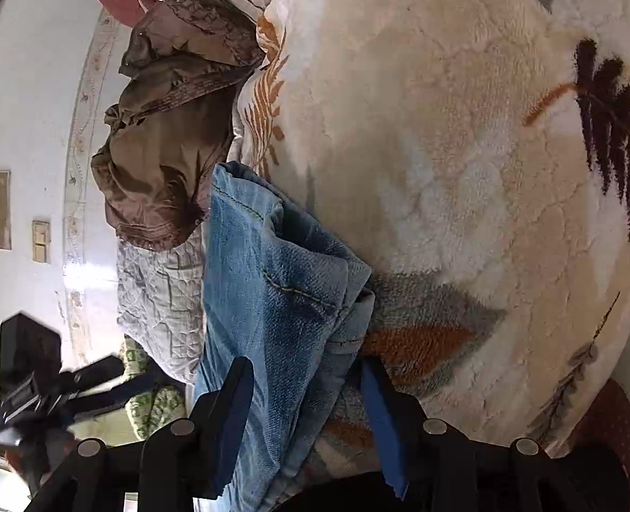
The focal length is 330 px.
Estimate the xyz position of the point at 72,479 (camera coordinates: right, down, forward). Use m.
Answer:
(-0.060, 0.054, 0.049)

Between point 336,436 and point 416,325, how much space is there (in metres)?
0.07

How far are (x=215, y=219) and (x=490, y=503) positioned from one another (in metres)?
0.21

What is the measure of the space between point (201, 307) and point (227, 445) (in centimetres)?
67.3

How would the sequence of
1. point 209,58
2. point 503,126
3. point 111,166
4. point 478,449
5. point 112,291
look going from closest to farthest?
point 478,449, point 503,126, point 209,58, point 111,166, point 112,291

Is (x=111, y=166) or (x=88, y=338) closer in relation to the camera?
(x=111, y=166)

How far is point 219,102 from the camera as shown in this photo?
18.29 inches

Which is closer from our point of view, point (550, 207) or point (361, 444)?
point (550, 207)

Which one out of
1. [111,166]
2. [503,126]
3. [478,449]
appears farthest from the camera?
[111,166]

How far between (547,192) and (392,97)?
65 mm

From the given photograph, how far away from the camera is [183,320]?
2.251ft

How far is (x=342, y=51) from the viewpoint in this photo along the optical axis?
0.382ft

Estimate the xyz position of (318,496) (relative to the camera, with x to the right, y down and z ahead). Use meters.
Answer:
(0.003, 0.128, 0.139)

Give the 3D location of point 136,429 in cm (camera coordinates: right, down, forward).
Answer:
(-58.1, 55.8, 82.9)

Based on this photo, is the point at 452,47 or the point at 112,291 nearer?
the point at 452,47

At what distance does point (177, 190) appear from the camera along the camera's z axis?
50.5 centimetres

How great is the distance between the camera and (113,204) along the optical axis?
63.4cm

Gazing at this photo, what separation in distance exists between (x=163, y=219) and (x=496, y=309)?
20.72 inches

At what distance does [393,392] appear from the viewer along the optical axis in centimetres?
9.4

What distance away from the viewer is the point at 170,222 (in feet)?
1.70

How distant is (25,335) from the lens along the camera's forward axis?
7.12 inches

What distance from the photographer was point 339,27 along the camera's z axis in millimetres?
118

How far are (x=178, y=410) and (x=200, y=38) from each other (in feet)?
3.17
